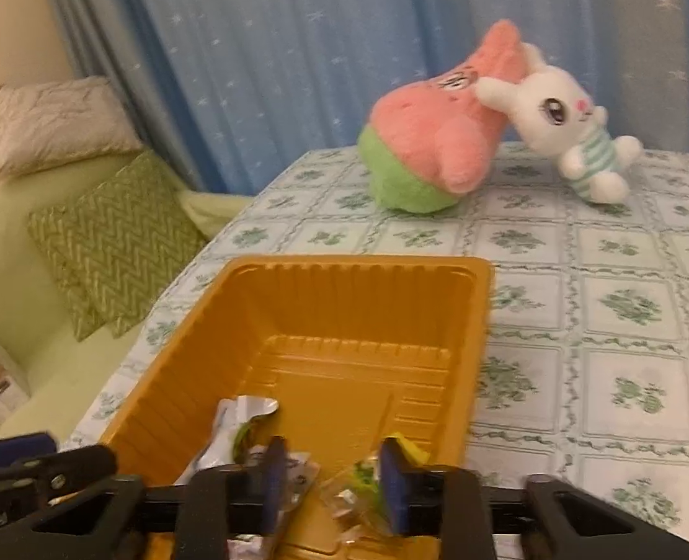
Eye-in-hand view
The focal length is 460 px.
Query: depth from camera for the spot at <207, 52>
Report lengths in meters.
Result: Roughly 1.082 meters.
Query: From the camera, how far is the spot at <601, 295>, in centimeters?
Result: Maybe 34.1 centimeters.
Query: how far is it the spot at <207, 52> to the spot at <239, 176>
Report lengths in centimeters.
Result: Around 38.3 centimeters, point to point.
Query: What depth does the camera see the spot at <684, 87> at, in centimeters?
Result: 47.8 centimeters or so.
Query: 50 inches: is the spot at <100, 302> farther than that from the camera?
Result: no
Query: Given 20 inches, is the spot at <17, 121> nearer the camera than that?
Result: no
